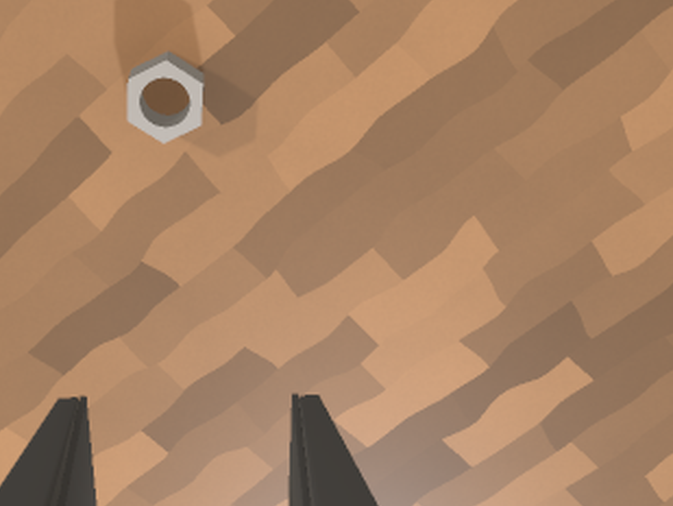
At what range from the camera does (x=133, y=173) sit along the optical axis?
0.598 feet

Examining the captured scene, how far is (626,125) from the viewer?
0.188m

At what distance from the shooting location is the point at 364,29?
0.575ft

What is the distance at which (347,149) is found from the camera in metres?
0.185

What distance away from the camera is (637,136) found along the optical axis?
0.189m

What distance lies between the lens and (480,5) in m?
0.176

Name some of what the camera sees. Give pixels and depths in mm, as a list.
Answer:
- nut [153,118]: 174 mm

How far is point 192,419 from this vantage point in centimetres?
20.7
